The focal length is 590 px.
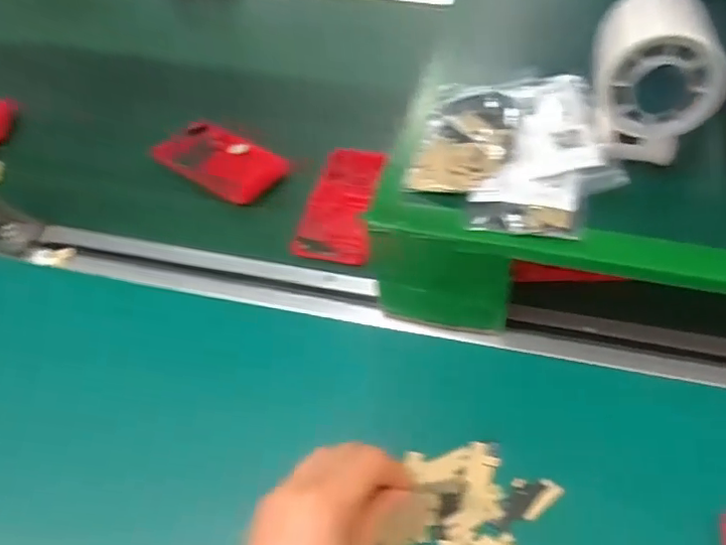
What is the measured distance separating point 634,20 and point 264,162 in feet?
1.068

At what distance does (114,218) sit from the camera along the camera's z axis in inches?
21.05

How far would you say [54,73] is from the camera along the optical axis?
628 millimetres

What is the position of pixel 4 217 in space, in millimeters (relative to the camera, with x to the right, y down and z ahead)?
(-280, -43, 507)

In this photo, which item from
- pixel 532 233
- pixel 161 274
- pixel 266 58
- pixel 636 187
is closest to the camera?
pixel 532 233

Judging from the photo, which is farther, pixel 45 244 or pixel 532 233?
pixel 45 244

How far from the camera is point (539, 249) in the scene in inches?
12.93

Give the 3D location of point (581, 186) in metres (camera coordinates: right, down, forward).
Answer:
(0.128, -0.050, 0.333)

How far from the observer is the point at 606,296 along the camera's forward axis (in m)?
0.481

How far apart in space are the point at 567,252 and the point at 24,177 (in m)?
0.474

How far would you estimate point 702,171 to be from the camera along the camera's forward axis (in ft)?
1.218

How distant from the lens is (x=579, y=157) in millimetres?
341

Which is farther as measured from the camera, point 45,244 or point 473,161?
point 45,244

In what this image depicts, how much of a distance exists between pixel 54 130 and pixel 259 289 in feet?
0.907

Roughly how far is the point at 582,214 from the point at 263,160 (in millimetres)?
306

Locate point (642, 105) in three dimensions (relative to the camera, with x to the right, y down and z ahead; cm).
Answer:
(15.4, -9.2, 31.2)

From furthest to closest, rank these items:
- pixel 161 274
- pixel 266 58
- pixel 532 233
pixel 266 58 → pixel 161 274 → pixel 532 233

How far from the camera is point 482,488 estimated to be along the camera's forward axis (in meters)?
0.356

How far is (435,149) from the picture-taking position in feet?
1.224

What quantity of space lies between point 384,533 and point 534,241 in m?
0.191

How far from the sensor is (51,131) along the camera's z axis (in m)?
0.596

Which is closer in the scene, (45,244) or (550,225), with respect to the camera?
(550,225)

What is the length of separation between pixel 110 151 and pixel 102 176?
0.032 meters
